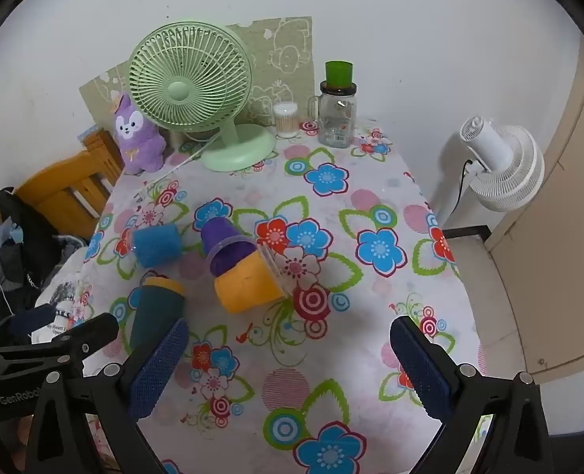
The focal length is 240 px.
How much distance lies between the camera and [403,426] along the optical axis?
0.677 ft

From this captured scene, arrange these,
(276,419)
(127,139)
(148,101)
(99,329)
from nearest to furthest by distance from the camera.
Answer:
(99,329) → (276,419) → (148,101) → (127,139)

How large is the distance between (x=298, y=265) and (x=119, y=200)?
0.475 m

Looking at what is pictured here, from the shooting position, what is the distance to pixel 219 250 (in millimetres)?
291

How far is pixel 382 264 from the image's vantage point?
33.9 cm

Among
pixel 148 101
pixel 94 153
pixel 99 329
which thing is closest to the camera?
pixel 99 329

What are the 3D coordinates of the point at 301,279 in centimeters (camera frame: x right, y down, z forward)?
(1.3, 5.9, 33.8)

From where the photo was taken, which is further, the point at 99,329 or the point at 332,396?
the point at 332,396

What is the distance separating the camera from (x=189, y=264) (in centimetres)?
36.5

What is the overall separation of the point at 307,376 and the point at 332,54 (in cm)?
62.9

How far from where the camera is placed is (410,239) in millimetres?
359

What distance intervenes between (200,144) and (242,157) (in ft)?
0.573

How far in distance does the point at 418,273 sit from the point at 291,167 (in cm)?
31.1

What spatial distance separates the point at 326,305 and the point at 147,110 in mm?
447

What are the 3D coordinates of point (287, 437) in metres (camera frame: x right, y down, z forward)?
(-0.005, 0.238, 0.215)

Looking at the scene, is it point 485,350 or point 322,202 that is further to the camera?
point 485,350

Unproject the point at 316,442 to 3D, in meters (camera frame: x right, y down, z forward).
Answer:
(0.030, 0.242, 0.209)

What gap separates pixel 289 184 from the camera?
1.472ft

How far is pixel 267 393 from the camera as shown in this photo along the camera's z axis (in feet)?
0.822

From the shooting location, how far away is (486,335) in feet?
2.815

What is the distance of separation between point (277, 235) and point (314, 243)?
0.201 feet

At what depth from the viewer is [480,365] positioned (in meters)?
0.231

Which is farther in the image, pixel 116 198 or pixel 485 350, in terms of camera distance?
pixel 485 350
